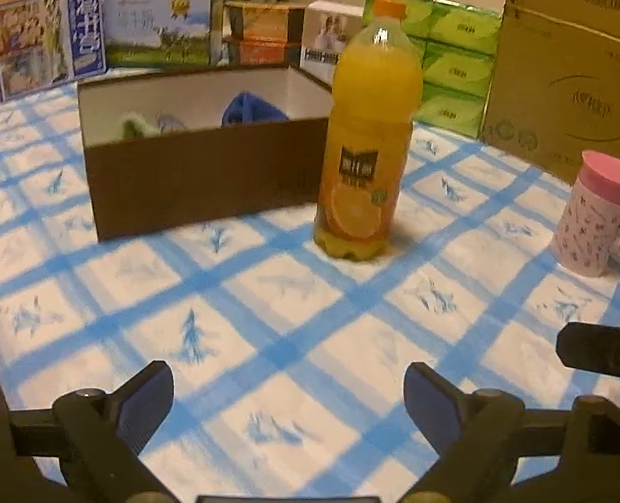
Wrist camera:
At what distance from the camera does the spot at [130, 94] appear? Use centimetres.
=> 63.4cm
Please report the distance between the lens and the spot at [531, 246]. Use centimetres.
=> 56.9cm
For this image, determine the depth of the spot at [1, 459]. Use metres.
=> 0.061m
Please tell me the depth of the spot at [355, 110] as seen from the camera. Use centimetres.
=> 42.9cm
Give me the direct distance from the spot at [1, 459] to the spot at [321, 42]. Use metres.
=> 0.980m
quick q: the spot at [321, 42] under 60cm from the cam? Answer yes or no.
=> no
